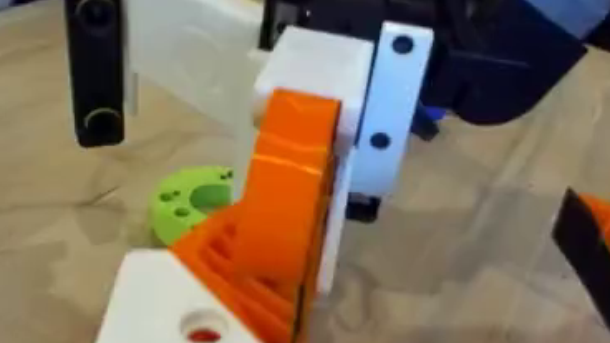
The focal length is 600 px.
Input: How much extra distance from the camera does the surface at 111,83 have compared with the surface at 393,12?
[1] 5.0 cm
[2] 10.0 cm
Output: [2] 10.0 cm
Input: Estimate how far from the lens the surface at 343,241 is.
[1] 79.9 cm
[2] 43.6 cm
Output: [2] 43.6 cm
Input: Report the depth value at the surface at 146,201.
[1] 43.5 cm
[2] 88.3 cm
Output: [1] 43.5 cm
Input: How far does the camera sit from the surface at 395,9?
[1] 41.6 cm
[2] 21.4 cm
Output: [2] 21.4 cm
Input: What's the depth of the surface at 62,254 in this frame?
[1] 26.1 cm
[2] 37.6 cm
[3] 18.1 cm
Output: [2] 37.6 cm
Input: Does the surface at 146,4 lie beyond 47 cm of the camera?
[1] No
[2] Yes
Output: [1] No
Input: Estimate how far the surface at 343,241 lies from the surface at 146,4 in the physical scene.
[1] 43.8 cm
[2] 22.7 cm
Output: [2] 22.7 cm
